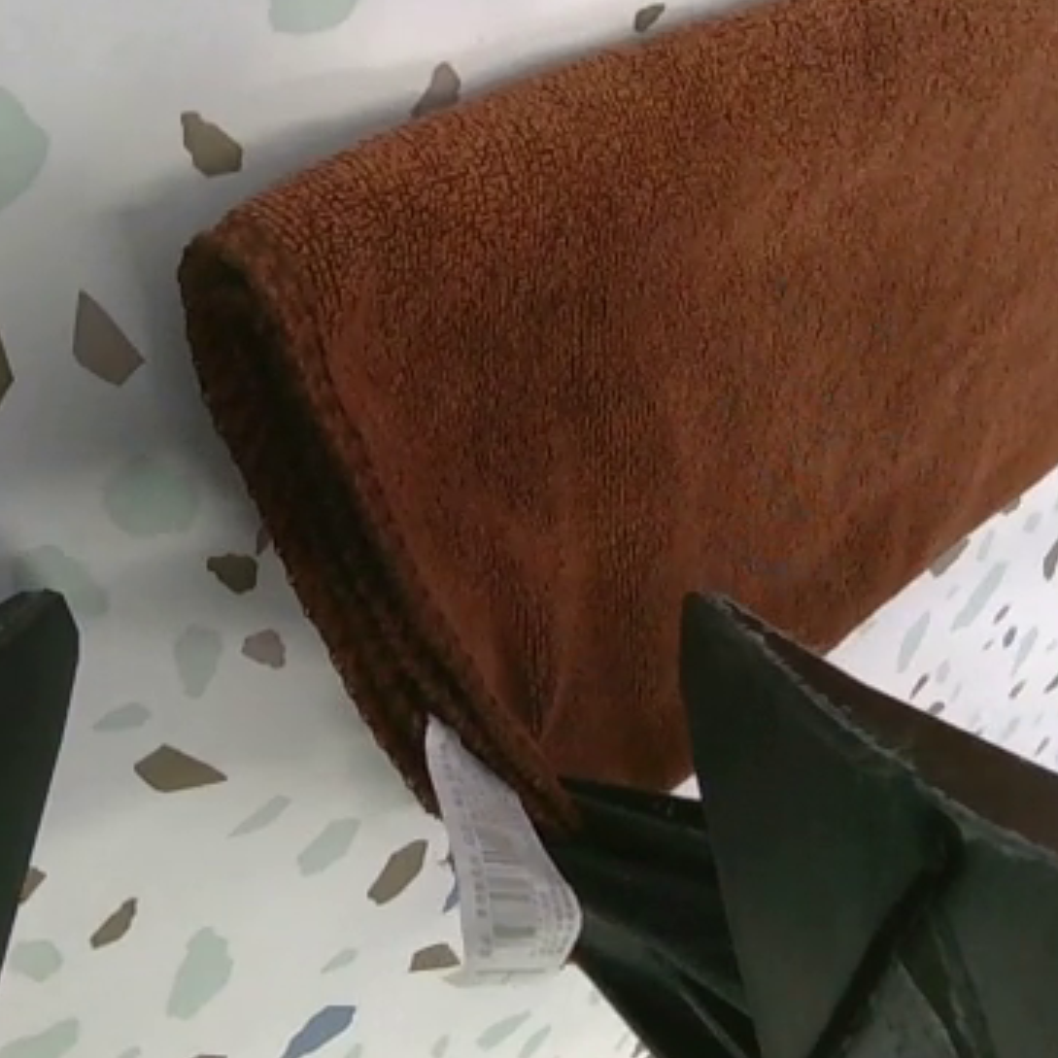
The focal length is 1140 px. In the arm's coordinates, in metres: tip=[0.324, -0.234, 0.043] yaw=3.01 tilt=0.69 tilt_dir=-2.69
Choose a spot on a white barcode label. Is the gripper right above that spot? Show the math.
White barcode label: pixel (520, 913)
Going straight down, the gripper lands at: (315, 562)
Gap right in the image ~ 0.004 m
Gap up in the image ~ -0.034 m
Image right, in the arm's axes = (cos(yaw), sin(yaw)) = (cos(3.01), sin(3.01)) = (-0.991, 0.131)
Image up, in the arm's axes = (-sin(yaw), cos(yaw)) = (-0.131, -0.991)
Move = gap right * image right + gap up * image up = 0.004 * (-0.991, 0.131) + (-0.034) * (-0.131, -0.991) = (0.000, 0.034) m
New position = tip + move = (0.324, -0.234) + (0.000, 0.034) = (0.324, -0.200) m
Distance to move = sqrt(0.000**2 + 0.034**2) = 0.034 m
Lined up (within 0.02 m)? 0.034 >= 0.02, so no
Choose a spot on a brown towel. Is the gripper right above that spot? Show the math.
Brown towel: pixel (735, 307)
Going straight down, the gripper lands at: (315, 562)
Gap right in the image ~ 0.089 m
Gap up in the image ~ 0.017 m
Image right, in the arm's axes = (cos(yaw), sin(yaw)) = (cos(3.01), sin(3.01)) = (-0.991, 0.131)
Image up, in the arm's axes = (-sin(yaw), cos(yaw)) = (-0.131, -0.991)
Move = gap right * image right + gap up * image up = 0.089 * (-0.991, 0.131) + 0.017 * (-0.131, -0.991) = (-0.090, -0.005) m
New position = tip + move = (0.324, -0.234) + (-0.090, -0.005) = (0.234, -0.239) m
Distance to move = sqrt((-0.090)**2 + (-0.005)**2) = 0.090 m
Lined up (within 0.02 m)? 0.090 >= 0.02, so no
